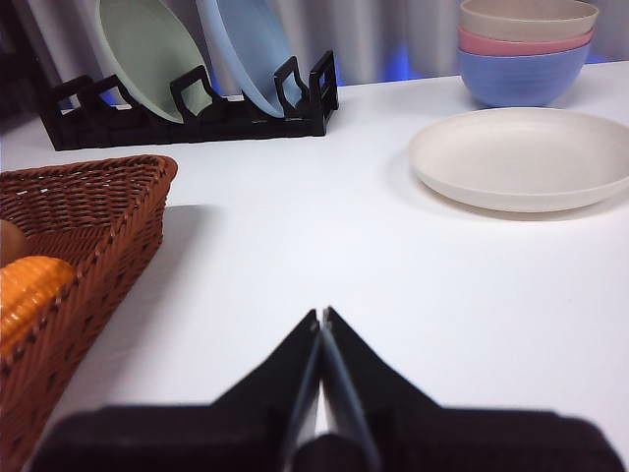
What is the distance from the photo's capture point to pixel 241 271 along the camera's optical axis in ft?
1.111

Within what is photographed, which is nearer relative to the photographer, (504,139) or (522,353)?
(522,353)

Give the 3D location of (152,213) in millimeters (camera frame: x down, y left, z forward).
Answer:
(-15, 125, 329)

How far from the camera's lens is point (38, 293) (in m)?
0.250

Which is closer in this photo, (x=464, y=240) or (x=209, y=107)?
(x=464, y=240)

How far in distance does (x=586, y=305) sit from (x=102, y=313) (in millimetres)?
299

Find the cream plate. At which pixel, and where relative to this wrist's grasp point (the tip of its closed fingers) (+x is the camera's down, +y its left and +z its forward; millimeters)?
(520, 158), offset (-102, -187, 300)

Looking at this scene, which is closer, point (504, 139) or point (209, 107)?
point (504, 139)

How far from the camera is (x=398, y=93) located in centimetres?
67.4

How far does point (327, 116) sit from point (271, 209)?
24.6cm

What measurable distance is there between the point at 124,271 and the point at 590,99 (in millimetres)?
557

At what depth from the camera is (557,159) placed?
41.2 centimetres

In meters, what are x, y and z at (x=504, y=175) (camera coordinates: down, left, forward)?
(-0.054, -0.165, 0.404)

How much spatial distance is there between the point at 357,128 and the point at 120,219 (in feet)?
1.170

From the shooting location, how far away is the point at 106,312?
0.292 metres

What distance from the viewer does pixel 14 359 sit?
191 millimetres

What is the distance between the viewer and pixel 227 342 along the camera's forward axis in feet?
0.910

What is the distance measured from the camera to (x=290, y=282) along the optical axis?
31.9cm
